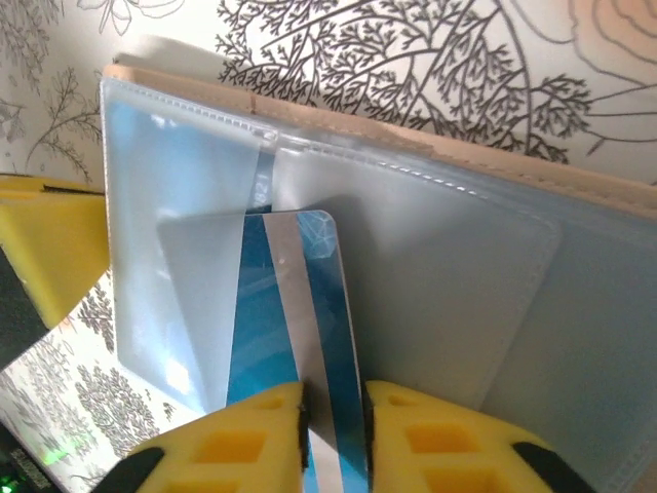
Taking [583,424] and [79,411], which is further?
[79,411]

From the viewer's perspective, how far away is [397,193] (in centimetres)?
7.4

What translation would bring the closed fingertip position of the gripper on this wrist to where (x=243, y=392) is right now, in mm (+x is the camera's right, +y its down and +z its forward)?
(-24, 2, 10)

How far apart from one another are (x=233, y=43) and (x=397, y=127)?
0.05 meters

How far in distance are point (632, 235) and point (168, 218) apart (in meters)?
0.10

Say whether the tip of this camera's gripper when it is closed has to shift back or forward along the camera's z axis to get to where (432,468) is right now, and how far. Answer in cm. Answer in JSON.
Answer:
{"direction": "back", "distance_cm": 3.6}

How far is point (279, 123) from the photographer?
86 mm

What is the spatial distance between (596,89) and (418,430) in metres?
0.06

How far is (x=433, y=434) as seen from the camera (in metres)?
0.07

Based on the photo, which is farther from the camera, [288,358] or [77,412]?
[77,412]

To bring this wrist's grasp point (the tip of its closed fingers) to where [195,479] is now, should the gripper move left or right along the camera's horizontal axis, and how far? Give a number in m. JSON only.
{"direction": "left", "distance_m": 0.021}

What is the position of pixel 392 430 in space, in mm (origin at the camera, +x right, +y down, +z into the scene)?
(10, 31, 67)

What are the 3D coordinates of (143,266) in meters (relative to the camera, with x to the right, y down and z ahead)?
(-0.054, 0.006, 0.115)

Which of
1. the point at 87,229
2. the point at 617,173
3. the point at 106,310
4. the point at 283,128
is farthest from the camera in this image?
the point at 106,310

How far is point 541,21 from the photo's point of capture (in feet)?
0.20

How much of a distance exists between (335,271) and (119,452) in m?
0.19

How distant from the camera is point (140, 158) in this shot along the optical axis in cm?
10.3

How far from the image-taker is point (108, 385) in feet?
0.60

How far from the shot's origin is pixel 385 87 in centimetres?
7.7

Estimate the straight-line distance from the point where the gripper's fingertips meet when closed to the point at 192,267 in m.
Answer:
0.05

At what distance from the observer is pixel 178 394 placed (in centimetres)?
12.8

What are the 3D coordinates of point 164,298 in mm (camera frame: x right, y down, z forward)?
(-47, 15, 114)

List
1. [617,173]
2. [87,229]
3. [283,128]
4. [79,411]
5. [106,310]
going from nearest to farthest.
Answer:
[617,173], [283,128], [87,229], [106,310], [79,411]

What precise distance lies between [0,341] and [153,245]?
4.3 cm

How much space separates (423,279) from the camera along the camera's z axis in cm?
7.7

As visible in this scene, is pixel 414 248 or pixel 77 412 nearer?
pixel 414 248
